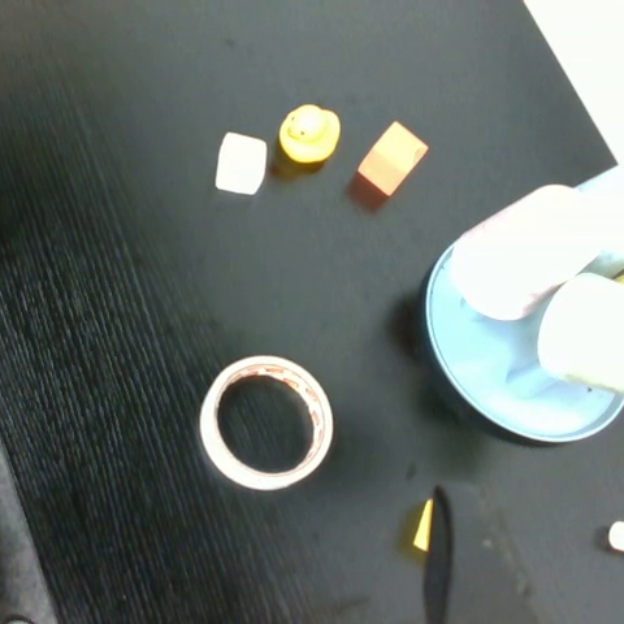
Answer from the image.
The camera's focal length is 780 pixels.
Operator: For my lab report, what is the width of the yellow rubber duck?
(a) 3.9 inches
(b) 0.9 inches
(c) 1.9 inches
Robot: c
